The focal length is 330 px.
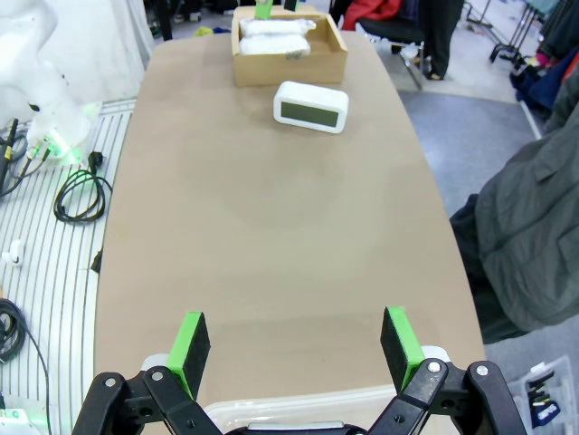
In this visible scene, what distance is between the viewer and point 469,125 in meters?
2.04

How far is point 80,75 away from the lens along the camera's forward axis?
1.58 m

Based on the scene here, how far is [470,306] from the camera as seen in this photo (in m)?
0.46

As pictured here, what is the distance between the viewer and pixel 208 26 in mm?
2351

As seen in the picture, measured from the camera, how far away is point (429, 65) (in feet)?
7.30

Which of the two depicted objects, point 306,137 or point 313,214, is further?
point 306,137

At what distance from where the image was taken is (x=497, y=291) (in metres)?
0.57

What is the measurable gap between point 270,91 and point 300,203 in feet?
0.96

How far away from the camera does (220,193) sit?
0.55m

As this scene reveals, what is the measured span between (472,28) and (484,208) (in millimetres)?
3549

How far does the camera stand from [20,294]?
0.56 meters

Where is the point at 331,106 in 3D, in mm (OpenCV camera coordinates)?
(76, -209, 564)

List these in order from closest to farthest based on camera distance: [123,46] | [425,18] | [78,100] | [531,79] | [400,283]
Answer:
[400,283], [123,46], [78,100], [425,18], [531,79]

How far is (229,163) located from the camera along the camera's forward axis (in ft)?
1.90

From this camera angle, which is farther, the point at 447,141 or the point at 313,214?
the point at 447,141

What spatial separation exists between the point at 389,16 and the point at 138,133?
199.1 cm

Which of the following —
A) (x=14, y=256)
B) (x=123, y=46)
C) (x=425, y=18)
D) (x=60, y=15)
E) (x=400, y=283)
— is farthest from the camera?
(x=425, y=18)

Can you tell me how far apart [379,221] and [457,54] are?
2865mm

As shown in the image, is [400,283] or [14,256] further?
[14,256]

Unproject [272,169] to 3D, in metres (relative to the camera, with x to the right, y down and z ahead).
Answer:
(-0.029, -0.094, 0.575)

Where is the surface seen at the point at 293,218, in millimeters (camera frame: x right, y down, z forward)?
(7, -7, 530)

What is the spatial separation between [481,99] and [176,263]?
8.732 ft

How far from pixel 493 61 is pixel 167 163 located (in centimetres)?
321.7
